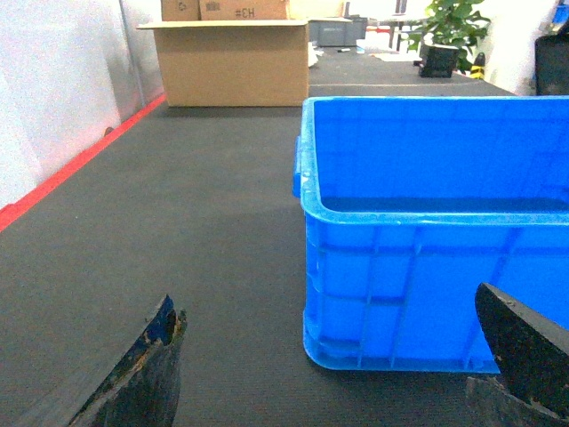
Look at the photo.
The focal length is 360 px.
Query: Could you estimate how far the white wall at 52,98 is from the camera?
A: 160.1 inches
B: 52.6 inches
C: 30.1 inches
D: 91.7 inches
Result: C
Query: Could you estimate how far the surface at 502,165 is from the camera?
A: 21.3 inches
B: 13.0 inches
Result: A
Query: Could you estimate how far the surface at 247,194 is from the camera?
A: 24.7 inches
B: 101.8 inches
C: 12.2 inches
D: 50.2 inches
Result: A
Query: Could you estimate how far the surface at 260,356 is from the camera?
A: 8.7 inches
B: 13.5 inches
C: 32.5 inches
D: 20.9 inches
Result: B
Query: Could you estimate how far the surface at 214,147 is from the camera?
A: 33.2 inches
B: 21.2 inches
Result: A
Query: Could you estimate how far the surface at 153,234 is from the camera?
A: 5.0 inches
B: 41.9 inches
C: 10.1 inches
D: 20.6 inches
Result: D
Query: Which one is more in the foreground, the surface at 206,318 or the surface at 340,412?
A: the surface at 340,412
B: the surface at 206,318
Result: A
